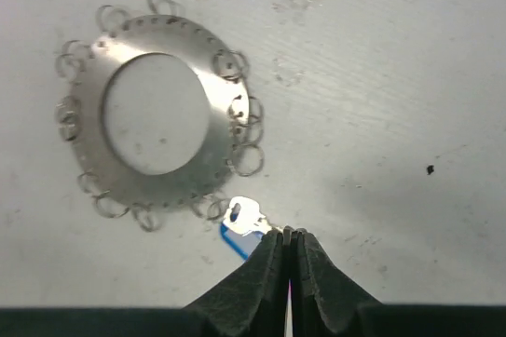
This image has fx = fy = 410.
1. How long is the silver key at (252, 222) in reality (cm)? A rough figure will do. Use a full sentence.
Physically, the silver key at (252, 222) is about 4 centimeters in length.
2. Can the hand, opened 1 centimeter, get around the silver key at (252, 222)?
no
